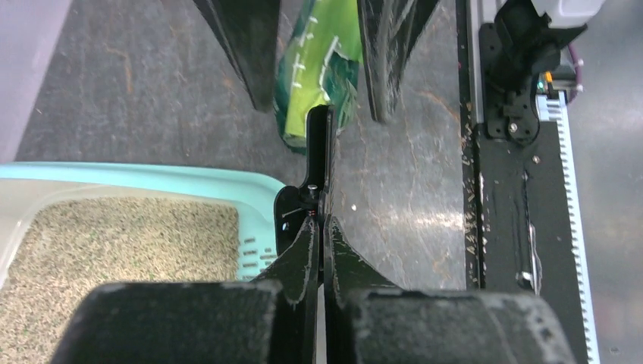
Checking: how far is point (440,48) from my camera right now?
52.4 cm
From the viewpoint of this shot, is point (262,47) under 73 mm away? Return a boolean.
false
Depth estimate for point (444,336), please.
3.1 cm
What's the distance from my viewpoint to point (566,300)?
40.5 cm
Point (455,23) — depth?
53.5 cm
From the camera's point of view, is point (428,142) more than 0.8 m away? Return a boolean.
false
